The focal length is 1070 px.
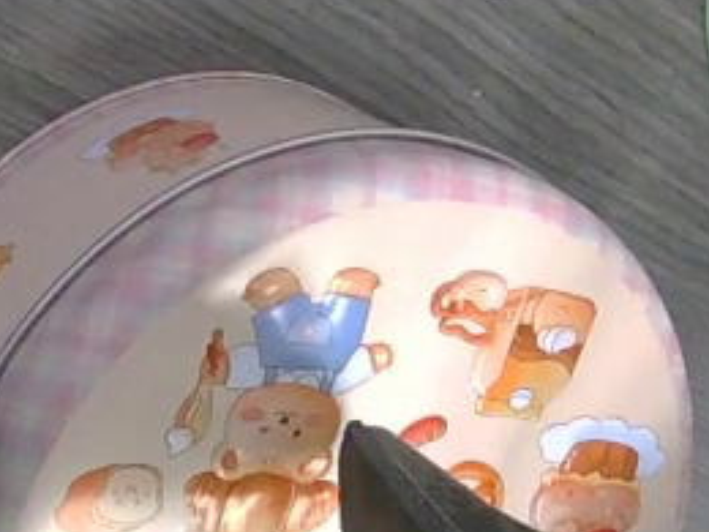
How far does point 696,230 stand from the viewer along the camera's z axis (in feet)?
0.950

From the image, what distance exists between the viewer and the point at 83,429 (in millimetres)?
135

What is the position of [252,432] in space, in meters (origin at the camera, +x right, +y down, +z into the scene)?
(-0.014, 0.023, 0.148)

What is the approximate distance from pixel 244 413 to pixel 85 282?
0.028m

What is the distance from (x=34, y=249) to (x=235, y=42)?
2.76 inches

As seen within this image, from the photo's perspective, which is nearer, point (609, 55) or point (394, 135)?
point (394, 135)

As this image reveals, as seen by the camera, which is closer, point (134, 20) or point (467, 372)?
point (467, 372)

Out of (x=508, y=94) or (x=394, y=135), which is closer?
(x=394, y=135)

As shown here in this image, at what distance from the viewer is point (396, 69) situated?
225mm

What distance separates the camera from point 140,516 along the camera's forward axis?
0.143 metres

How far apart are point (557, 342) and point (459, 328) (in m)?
0.019

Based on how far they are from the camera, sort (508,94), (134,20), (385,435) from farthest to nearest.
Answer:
(508,94) > (134,20) > (385,435)

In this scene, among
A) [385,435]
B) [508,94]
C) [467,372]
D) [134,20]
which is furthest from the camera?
[508,94]

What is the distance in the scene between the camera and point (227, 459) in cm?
14.8

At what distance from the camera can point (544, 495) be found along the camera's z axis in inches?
7.11

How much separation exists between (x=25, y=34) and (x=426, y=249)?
3.21 inches

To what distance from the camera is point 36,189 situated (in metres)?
0.164

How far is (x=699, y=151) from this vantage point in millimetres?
279

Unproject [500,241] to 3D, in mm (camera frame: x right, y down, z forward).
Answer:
(20, -3, 161)

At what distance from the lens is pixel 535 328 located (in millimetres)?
170

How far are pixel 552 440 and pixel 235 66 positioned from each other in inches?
3.51

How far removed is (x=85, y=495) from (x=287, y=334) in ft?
0.114

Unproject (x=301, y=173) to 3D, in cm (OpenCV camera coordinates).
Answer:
(-0.8, -1.3, 14.7)
